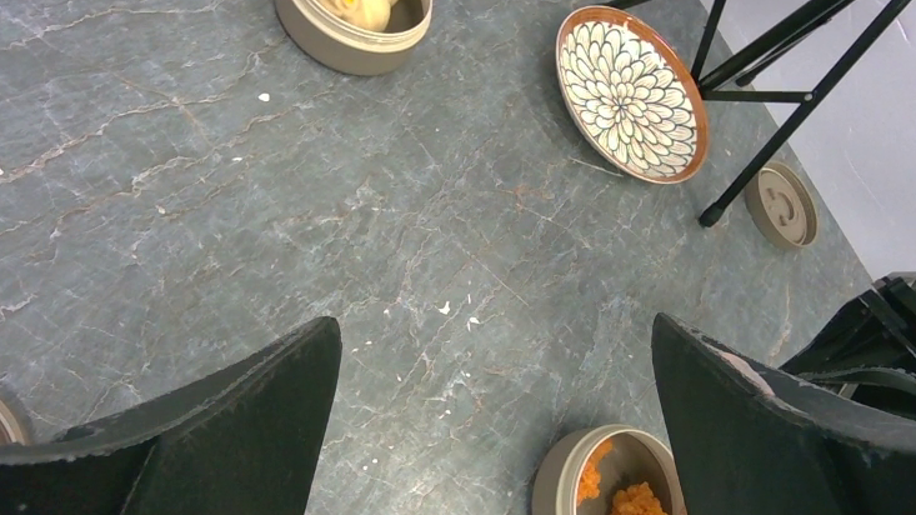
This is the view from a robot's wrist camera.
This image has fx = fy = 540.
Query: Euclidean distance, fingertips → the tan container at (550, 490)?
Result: Around 26.7 centimeters to the tan container at (550, 490).
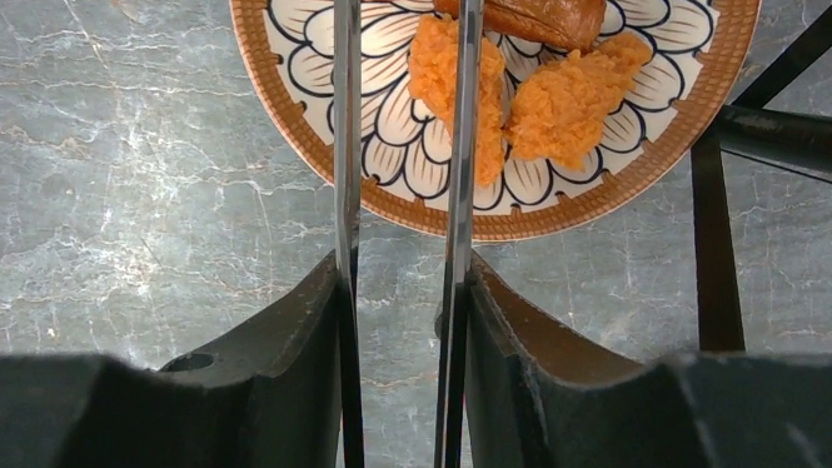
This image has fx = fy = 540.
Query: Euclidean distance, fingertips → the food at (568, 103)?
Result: Around 10.4 centimeters to the food at (568, 103).
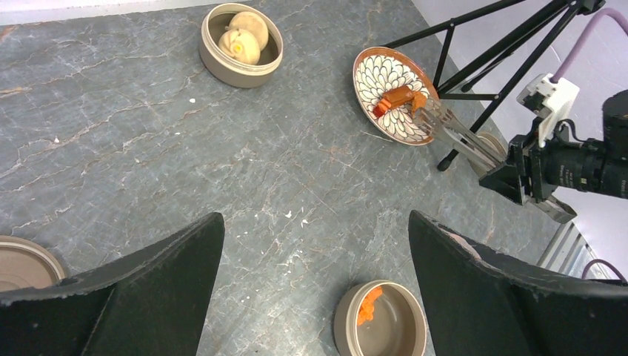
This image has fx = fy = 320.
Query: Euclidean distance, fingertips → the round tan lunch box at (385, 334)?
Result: Around 35.8 centimeters to the round tan lunch box at (385, 334).
